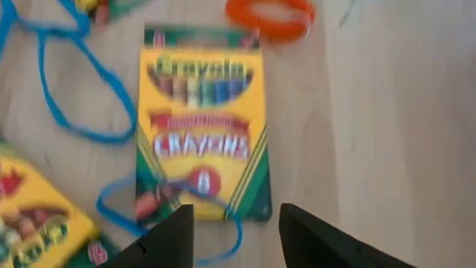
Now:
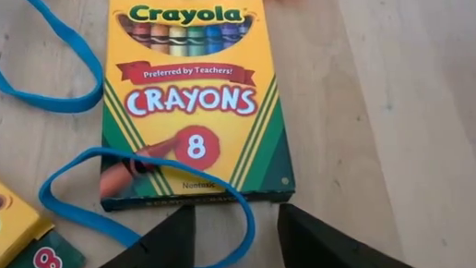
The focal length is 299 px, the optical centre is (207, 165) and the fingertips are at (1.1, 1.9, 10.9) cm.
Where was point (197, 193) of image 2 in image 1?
[203, 216]
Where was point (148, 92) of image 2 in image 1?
[170, 136]
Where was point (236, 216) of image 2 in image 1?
[229, 230]
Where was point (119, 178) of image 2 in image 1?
[148, 203]
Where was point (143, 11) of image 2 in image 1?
[167, 63]
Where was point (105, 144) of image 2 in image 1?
[138, 176]
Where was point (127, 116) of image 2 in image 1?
[154, 155]
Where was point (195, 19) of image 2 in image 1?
[207, 73]
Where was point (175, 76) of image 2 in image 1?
[191, 123]
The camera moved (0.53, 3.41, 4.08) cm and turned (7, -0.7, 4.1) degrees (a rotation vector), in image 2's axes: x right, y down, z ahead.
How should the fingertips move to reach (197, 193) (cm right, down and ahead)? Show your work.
Same point in image 1: (203, 216)
Lens distortion: small
With the camera's turn undone = (203, 216) rotated by (-7, 0.7, -4.1) degrees = (212, 255)
Shift in y = 255 - 193 = 62 px
Pixels from centre = 255 - 165 = 90 px
Depth = (focal length × move down - pixels from centre × move ahead) / shift = (299 × 3.41 - 90 × 4.08) / 62 = (1019.59 - 367.2) / 62 = 652.39 / 62 = 10.5 cm
Right of the camera = (x - centre x) × depth / focal length = (197 - 207) × 10.5 / 299 = -0.4 cm
Down from the camera = (y - centre y) × depth / focal length = (193 - 165) × 10.5 / 299 = 1.0 cm
Offset = (right, down, depth) - fingertips = (-0.4, 1.0, 10.5) - (1.1, 1.9, 10.9) = (-1.5, -0.9, -0.4) cm
Is that point where the fingertips would close? yes
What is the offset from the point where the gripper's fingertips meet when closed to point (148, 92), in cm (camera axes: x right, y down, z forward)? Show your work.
Same point in image 1: (170, 136)
Lens distortion: small
With the camera's turn undone = (170, 136) rotated by (-7, 0.7, -4.1) degrees = (173, 175)
Shift in y = 175 - 92 = 83 px
Pixels from centre = 175 - 165 = 10 px
Depth = (focal length × move down - pixels from centre × move ahead) / shift = (299 × 3.41 - 10 × 4.08) / 83 = (1019.59 - 40.8) / 83 = 978.79 / 83 = 11.8 cm
Right of the camera = (x - centre x) × depth / focal length = (148 - 207) × 11.8 / 299 = -2.3 cm
Down from the camera = (y - centre y) × depth / focal length = (92 - 165) × 11.8 / 299 = -2.9 cm
Offset = (right, down, depth) - fingertips = (-2.3, -2.9, 11.8) - (1.1, 1.9, 10.9) = (-3.4, -4.8, 0.9) cm
Is that point where the fingertips would close? no
